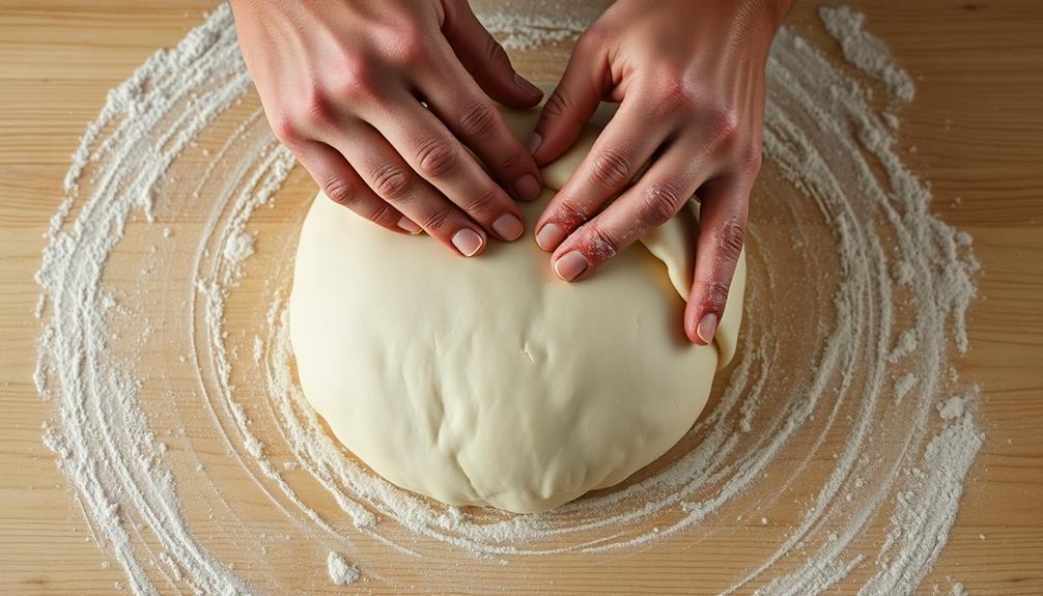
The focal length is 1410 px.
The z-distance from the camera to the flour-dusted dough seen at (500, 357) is 67.7 cm.
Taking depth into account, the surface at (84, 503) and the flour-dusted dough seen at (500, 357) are 24.7 cm apart.
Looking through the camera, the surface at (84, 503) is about 75.0 cm away.
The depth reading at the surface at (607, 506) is 75.0 cm.
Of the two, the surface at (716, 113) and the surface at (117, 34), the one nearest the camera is the surface at (716, 113).
